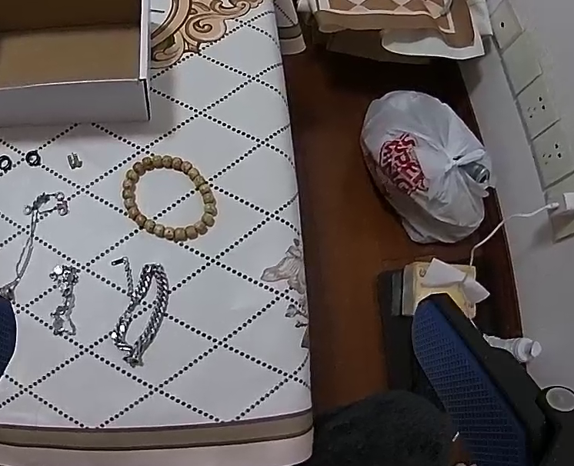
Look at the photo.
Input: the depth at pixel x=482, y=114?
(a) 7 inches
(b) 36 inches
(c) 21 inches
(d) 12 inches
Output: b
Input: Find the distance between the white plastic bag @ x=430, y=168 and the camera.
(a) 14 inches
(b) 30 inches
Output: b
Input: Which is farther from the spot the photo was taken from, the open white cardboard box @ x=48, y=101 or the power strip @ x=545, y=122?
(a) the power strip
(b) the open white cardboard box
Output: a
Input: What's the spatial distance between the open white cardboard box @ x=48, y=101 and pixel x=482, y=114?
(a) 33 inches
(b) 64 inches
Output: a
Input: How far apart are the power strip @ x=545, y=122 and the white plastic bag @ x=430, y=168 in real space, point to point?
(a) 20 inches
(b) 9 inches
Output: b
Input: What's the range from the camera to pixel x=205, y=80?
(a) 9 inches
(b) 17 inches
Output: b
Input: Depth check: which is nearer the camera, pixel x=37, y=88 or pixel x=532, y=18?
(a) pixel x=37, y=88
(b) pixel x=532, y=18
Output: a
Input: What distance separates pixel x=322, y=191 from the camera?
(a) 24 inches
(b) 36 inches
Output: b
